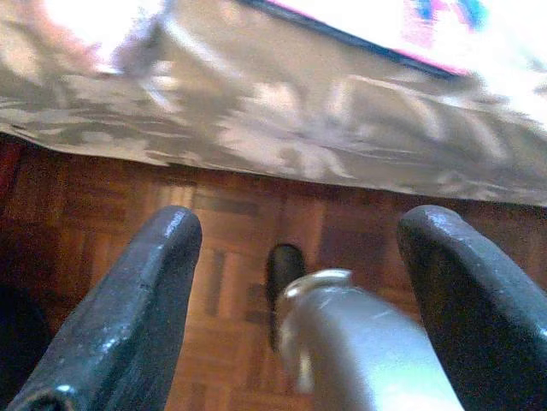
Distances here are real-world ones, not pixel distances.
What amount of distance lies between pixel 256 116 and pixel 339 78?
80mm

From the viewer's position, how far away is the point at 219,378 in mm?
650

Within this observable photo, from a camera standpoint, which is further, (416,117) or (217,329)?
(217,329)

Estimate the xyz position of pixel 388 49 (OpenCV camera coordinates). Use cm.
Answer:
(8.7, -11.6, 25.0)

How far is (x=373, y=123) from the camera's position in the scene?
0.294 metres

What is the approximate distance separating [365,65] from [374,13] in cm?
3.5

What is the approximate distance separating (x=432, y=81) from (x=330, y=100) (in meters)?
0.079

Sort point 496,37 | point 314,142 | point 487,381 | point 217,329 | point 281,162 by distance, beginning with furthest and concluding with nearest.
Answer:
point 217,329 > point 281,162 > point 314,142 > point 496,37 > point 487,381

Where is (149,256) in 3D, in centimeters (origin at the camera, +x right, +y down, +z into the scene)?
(-2.5, 1.0, 7.0)

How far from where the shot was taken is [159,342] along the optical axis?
6.7 centimetres

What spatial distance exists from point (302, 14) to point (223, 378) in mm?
629

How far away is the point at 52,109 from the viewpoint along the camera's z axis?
1.112 ft

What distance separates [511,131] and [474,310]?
0.925ft

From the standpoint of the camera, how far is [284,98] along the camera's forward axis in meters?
0.282

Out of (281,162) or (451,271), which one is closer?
(451,271)

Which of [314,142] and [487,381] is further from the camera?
[314,142]

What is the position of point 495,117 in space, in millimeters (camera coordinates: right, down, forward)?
(183, -72, 274)

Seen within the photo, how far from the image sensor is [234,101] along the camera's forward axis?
0.290 metres

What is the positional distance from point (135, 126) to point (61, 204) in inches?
16.63

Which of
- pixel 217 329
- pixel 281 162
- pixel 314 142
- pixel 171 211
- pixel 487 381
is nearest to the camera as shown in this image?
pixel 487 381

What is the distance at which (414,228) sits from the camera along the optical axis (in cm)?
9.4

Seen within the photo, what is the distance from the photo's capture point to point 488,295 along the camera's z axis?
0.064 meters

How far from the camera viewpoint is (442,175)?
1.264 ft
